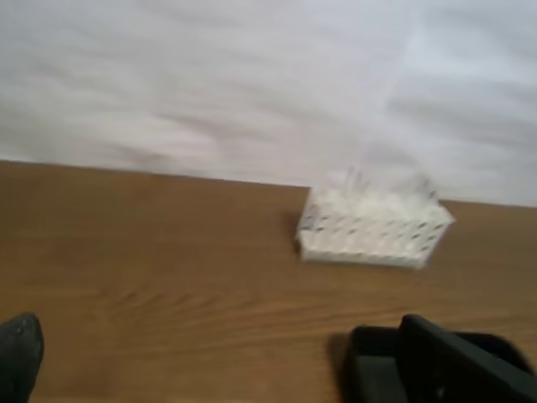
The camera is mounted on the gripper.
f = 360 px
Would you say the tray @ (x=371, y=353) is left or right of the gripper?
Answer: Right.
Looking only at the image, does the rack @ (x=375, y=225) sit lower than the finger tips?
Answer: No.
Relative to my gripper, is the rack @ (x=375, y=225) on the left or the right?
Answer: Right.
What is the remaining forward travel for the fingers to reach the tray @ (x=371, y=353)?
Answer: 21.0cm.
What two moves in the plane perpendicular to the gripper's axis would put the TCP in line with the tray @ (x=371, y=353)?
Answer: 15.2cm right, then 24.0cm down.
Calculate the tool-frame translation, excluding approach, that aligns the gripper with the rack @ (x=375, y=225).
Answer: 18.2cm right, then 15.9cm down.
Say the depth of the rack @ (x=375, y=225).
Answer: 46.3cm.
